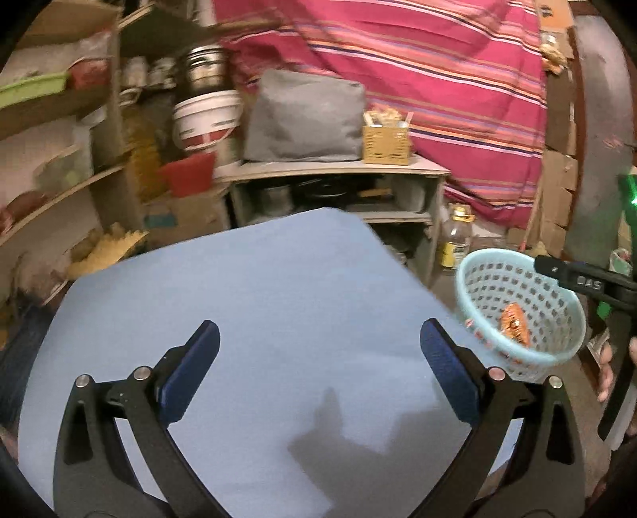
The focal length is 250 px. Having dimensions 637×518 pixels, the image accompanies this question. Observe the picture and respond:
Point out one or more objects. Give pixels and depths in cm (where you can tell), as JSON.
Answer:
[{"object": "orange wrapper", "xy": [515, 322]}, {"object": "bare blue table", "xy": [258, 298], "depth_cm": 33.5}, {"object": "basket", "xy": [497, 279], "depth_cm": 37.8}]

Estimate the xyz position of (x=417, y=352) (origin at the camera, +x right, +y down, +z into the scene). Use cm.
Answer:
(10.9, 10.8, 23.9)

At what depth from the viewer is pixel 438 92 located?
875 millimetres

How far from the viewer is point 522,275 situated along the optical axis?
1.139 feet

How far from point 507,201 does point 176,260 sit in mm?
1624

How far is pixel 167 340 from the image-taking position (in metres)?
0.267

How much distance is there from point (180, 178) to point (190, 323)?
62.9 centimetres

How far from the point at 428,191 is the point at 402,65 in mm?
625

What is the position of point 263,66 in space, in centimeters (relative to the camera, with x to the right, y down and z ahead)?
(-26.3, -88.8, 90.0)

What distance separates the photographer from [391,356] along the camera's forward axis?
24.0cm

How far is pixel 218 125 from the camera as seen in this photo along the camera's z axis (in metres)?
0.840

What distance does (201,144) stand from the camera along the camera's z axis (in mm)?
852

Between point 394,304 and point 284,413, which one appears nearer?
point 284,413

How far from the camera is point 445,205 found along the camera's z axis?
1222 millimetres

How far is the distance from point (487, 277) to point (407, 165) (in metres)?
0.512

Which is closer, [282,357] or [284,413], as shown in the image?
[284,413]

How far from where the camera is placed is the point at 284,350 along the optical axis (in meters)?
0.259

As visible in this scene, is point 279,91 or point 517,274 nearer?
point 517,274
